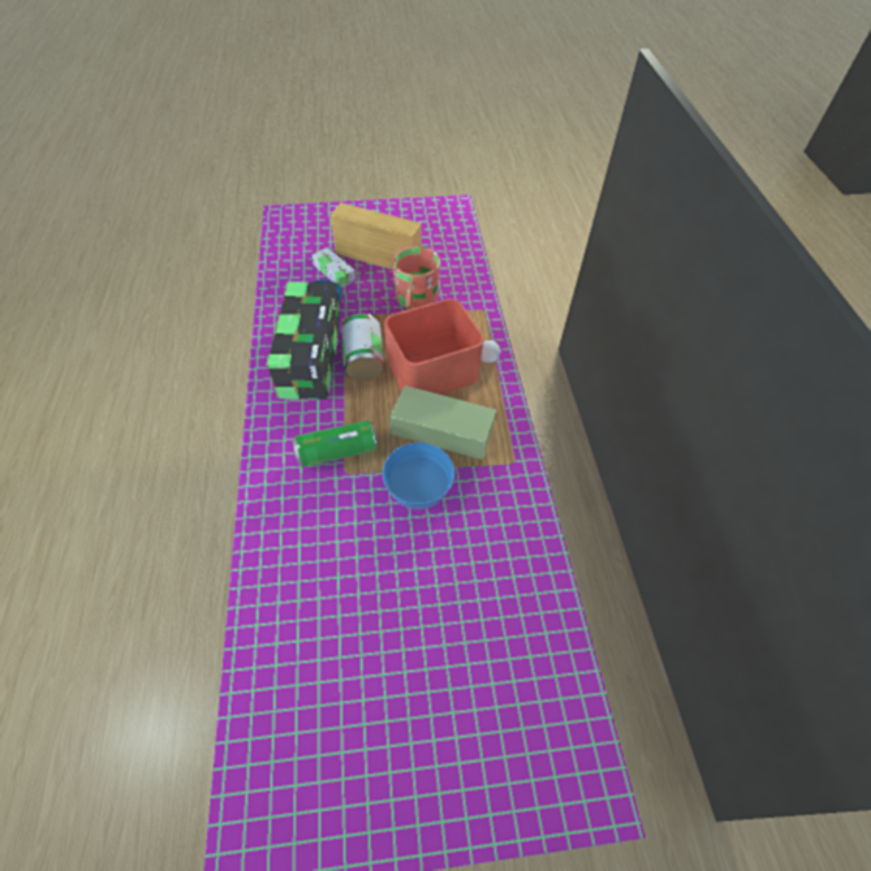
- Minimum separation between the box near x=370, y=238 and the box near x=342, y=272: 19 millimetres
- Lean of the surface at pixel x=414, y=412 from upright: 89°
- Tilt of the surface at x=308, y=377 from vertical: 0°
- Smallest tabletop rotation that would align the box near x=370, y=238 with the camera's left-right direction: 22°
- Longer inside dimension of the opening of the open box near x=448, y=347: 143 millimetres
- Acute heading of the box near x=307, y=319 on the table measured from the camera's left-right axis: 89°
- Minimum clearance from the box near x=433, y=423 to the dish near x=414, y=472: 21 millimetres
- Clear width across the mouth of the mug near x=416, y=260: 86 millimetres
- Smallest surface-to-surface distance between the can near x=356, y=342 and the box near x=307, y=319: 14 millimetres
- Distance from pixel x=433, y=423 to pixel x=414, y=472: 86 millimetres
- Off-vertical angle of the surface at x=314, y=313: 90°
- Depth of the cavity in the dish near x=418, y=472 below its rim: 30 millimetres
